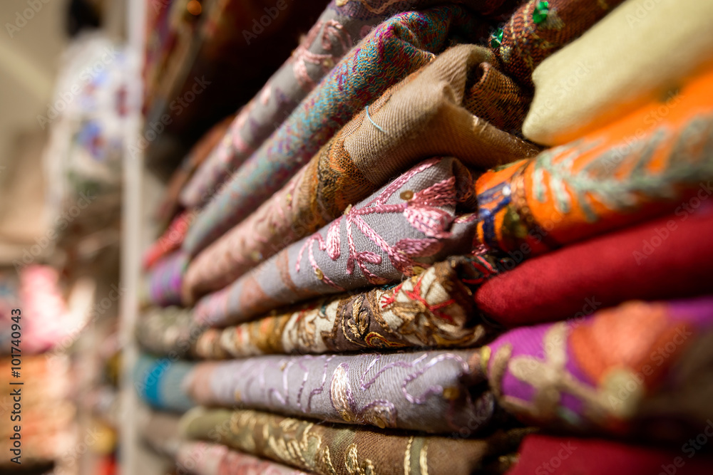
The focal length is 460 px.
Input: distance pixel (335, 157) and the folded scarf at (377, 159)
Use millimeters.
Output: 33mm.
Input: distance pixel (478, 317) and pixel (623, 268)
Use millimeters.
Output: 79mm.
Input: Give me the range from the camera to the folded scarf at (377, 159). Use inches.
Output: 10.0in.
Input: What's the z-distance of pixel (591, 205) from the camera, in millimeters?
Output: 184mm.
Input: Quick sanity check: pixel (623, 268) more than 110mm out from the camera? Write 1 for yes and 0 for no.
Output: 1
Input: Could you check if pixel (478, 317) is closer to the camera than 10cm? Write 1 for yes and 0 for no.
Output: 0
